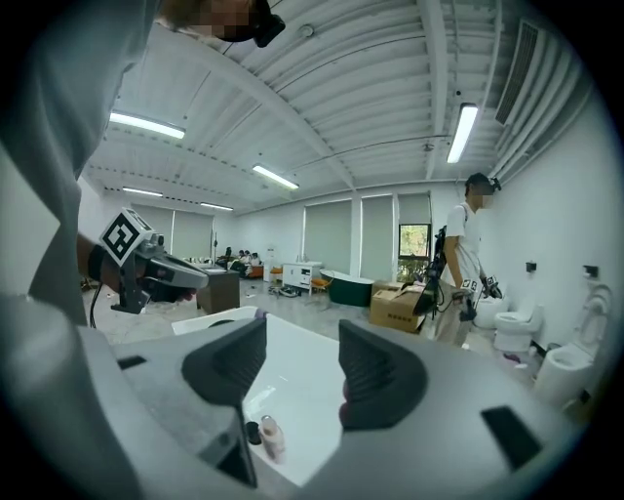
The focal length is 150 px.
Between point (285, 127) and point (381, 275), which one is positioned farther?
point (381, 275)

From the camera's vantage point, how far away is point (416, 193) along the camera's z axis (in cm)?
284.7

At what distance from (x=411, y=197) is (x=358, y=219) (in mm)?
1404

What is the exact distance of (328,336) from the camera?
184.0 cm

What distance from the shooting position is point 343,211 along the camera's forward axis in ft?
12.467

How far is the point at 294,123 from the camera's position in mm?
1506

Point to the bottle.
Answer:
(271, 437)

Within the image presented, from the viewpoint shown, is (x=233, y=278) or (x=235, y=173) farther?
(x=235, y=173)

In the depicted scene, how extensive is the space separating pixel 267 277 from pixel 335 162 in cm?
387.9

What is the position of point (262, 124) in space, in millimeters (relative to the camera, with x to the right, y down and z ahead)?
(-633, -1776, 1647)

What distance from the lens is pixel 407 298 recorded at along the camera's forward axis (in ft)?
5.932

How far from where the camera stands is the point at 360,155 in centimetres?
232.8

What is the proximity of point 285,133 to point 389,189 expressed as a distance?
2.639 metres

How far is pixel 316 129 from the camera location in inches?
69.79

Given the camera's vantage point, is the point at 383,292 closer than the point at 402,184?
Yes

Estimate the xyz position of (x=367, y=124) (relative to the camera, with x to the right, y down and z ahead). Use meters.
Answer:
(0.814, -1.732, 1.572)

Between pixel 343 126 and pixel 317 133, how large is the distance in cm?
40.2

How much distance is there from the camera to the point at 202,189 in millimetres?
3601
